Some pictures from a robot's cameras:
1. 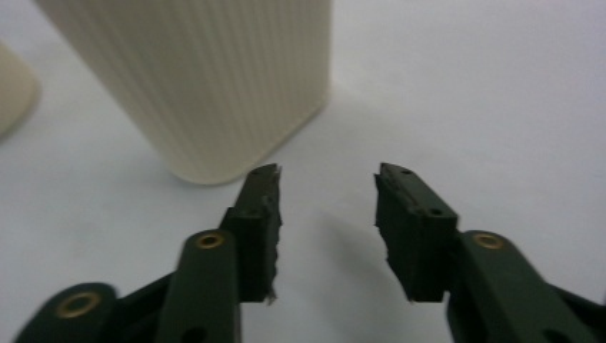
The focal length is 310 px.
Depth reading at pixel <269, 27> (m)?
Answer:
I'd estimate 0.108 m.
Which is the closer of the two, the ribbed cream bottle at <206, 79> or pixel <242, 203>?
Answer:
Pixel <242, 203> is closer.
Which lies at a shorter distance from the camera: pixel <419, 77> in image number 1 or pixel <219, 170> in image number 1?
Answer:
It's pixel <219, 170> in image number 1.
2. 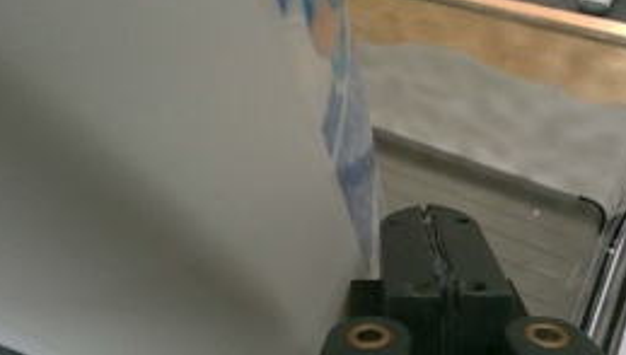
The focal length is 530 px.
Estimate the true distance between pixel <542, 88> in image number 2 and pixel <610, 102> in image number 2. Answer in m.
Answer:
It's about 0.023 m.
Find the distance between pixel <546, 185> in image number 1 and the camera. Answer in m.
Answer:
Roughly 0.137 m.
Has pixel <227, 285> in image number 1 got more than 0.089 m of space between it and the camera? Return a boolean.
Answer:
false
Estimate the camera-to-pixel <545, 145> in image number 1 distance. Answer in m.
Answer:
The depth is 0.148 m.
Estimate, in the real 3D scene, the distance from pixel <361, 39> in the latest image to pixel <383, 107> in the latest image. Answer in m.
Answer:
My estimate is 0.034 m.
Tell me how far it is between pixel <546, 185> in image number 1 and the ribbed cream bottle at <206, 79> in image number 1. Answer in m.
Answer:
Estimated: 0.149 m.
